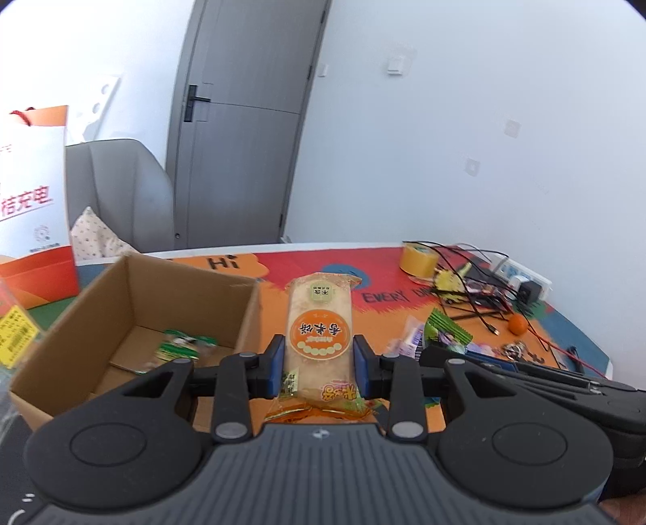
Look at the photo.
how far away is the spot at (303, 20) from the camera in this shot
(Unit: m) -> 1.467 m.
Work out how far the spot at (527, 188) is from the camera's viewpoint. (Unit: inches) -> 28.0 in.
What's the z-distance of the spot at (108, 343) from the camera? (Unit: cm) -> 24.7 cm.
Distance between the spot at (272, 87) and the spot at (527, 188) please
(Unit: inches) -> 63.6 in.
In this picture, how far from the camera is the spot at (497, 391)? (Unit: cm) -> 7.6 cm.
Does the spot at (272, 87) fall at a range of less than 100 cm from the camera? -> Nope.
